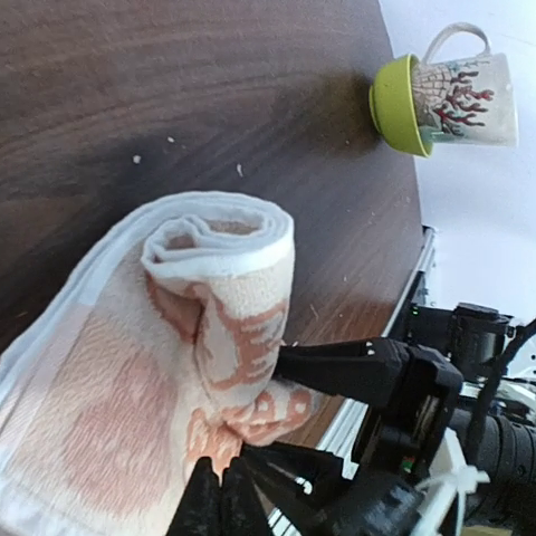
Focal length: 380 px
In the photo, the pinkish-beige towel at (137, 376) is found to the left of the gripper.
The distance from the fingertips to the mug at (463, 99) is 35 cm.
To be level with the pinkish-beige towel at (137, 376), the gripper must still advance 4 cm.
